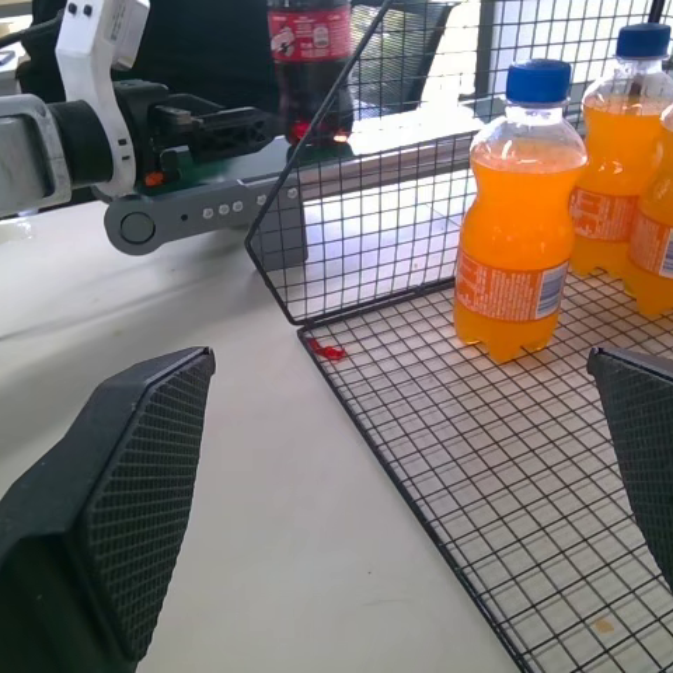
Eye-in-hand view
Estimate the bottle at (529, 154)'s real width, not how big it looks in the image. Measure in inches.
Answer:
I'd put it at 2.0 inches.
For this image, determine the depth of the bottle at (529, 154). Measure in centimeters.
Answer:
Around 26.6 centimeters.
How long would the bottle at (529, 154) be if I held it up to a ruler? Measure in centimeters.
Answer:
I'd say 16.1 centimeters.
